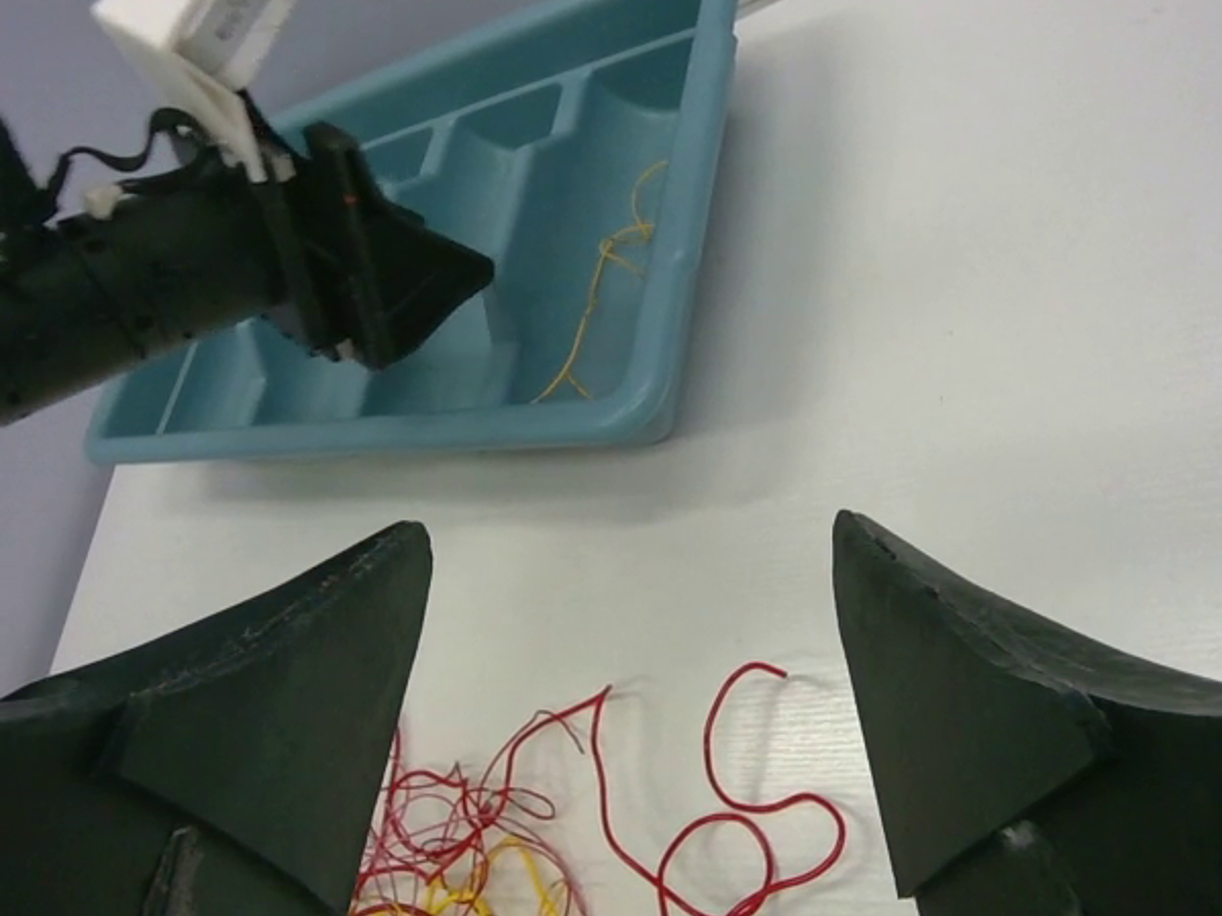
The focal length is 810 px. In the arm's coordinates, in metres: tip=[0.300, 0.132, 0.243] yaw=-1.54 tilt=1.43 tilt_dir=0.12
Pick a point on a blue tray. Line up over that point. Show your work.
Blue tray: pixel (600, 62)
Going straight down, the gripper lands at: (945, 727)
Gap right in the picture: about -0.116 m
Gap up in the picture: about 0.397 m
Picture right, in the arm's axes = (cos(yaw), sin(yaw)) = (cos(-1.54), sin(-1.54)) = (0.031, -1.000)
Picture up, in the arm's axes = (-sin(yaw), cos(yaw)) = (1.000, 0.031)
Move = gap right * picture right + gap up * picture up = -0.116 * (0.031, -1.000) + 0.397 * (1.000, 0.031) = (0.393, 0.128) m
Target = tip + move = (0.300, 0.132) + (0.393, 0.128) = (0.693, 0.260) m
Length of the move = sqrt(0.393^2 + 0.128^2) = 0.413 m
Lined up already (within 0.02 m)? 0.413 >= 0.02, so no
